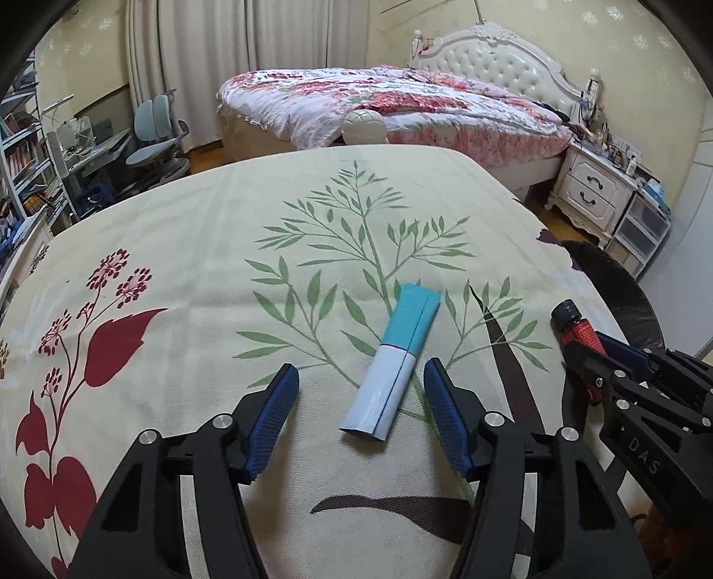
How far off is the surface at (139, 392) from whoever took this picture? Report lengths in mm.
The surface at (139, 392) is at a depth of 113 mm.
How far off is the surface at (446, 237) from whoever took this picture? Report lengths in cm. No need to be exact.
Relative to the camera, the surface at (446, 237) sits at a depth of 21 cm.
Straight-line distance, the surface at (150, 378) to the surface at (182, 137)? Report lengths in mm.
The actual distance between the surface at (150, 378) and the surface at (182, 137) is close to 2378 mm.
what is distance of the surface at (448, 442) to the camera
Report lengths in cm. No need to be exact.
The distance between the lens and the surface at (448, 442) is 8 cm.
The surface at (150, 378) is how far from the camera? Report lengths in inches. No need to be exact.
From where the picture was taken, the surface at (150, 378) is about 5 in away.
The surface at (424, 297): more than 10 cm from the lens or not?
Yes.
